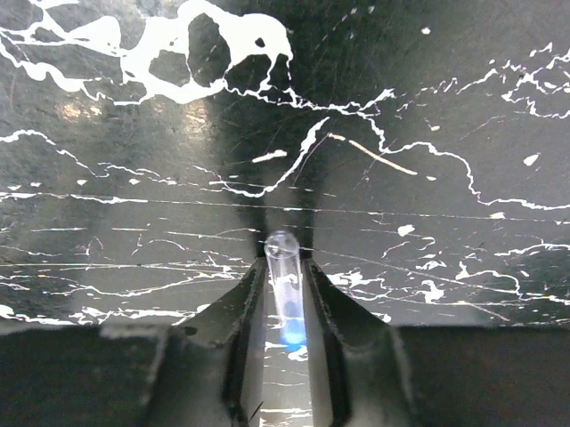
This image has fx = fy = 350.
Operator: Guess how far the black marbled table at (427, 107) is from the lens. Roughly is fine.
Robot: 10 cm.
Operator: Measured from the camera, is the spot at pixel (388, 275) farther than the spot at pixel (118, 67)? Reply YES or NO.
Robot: YES.
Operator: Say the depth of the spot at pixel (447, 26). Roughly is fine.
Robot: 9 cm.
